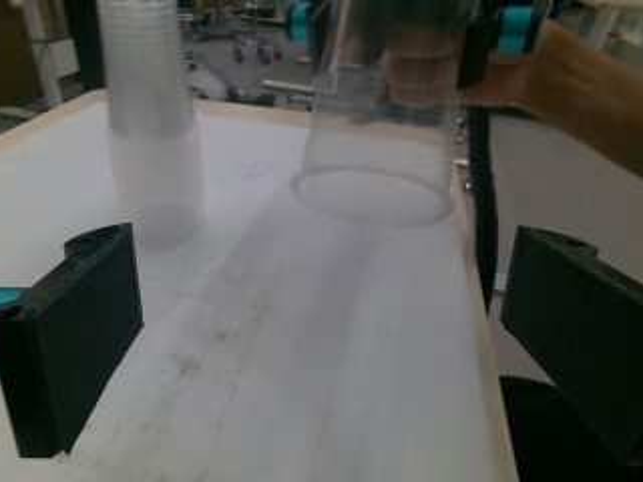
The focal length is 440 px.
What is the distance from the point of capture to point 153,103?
303 millimetres

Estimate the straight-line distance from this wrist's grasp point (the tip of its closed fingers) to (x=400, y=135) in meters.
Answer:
0.079

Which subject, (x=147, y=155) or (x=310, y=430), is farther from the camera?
(x=147, y=155)

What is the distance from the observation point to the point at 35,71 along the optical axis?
8.034 ft

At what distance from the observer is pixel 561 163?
85.71 inches

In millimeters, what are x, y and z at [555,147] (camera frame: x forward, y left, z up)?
(2348, -1196, 481)

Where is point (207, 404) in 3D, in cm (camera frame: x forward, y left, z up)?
(23.8, 6.3, -9.1)

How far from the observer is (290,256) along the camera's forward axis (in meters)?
0.361

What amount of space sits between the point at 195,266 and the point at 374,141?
0.695ft

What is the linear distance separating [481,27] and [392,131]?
0.163ft

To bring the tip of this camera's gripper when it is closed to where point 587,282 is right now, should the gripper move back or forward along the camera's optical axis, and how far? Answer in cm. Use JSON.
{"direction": "back", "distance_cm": 4.0}

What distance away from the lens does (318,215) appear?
0.420 meters

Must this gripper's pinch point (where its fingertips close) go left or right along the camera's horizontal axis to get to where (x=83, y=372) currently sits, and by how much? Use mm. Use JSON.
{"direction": "left", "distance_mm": 38}

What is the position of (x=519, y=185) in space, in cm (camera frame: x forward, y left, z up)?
(191.7, -82.9, 23.3)

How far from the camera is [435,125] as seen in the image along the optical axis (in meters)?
0.170

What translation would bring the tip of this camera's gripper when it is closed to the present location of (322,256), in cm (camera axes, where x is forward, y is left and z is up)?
(25.3, -0.1, -0.5)

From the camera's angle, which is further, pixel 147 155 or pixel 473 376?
pixel 147 155

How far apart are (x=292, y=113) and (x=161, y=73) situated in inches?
15.16

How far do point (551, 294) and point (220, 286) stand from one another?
10.50 inches

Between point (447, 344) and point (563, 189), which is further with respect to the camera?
point (563, 189)

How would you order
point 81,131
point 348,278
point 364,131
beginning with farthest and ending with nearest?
point 81,131
point 348,278
point 364,131

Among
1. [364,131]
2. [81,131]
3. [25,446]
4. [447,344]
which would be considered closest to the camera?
[25,446]

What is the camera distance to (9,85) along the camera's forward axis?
2.338 metres

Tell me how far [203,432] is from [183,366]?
0.046 m

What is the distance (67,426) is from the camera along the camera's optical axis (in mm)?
63

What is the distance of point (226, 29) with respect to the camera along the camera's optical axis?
3960 millimetres

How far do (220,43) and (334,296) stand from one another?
3.866 meters
